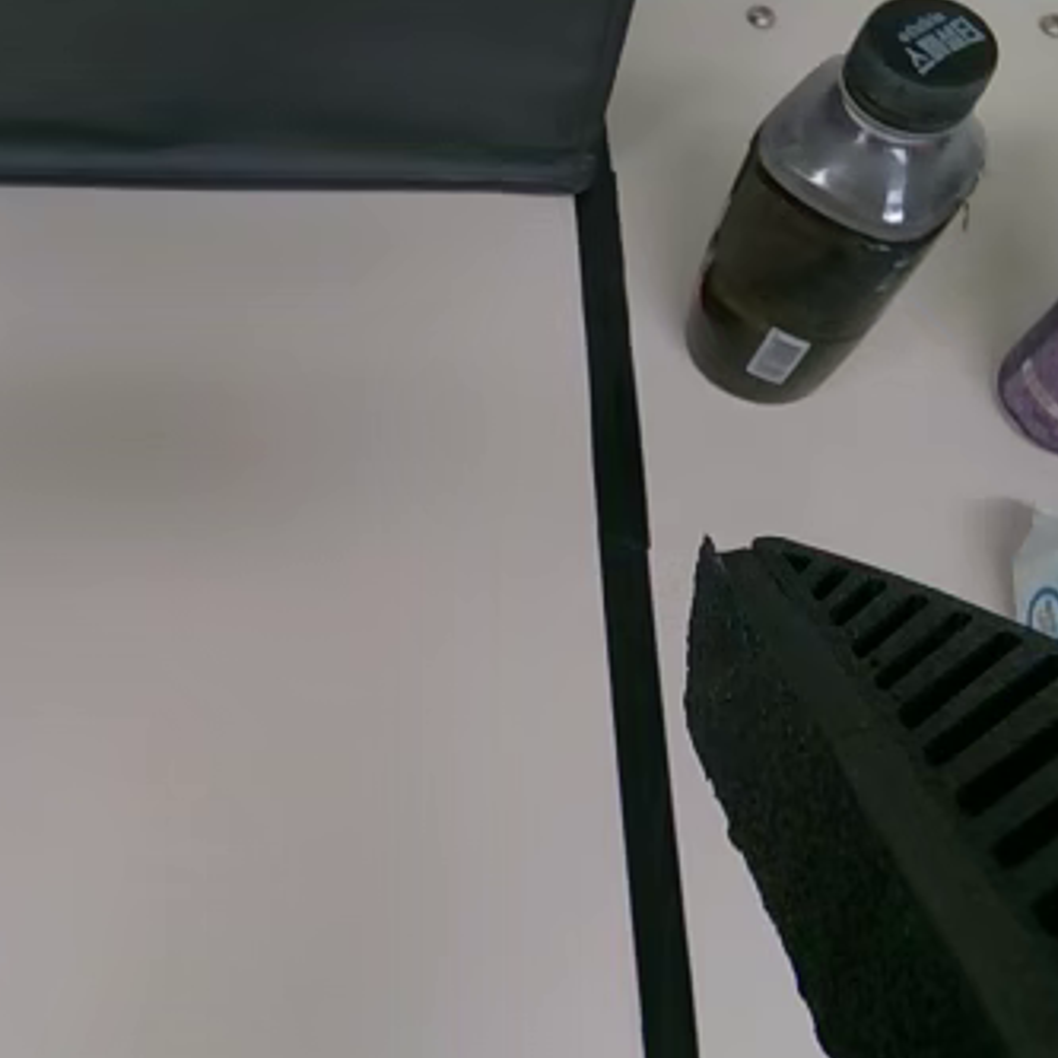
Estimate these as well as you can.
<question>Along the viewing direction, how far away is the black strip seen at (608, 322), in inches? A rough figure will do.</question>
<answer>20</answer>
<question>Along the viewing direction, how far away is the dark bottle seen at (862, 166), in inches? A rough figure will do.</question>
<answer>15</answer>
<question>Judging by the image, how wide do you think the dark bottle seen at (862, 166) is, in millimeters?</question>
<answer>67</answer>
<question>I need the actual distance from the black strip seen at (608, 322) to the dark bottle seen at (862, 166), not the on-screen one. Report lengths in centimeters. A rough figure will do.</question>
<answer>14</answer>
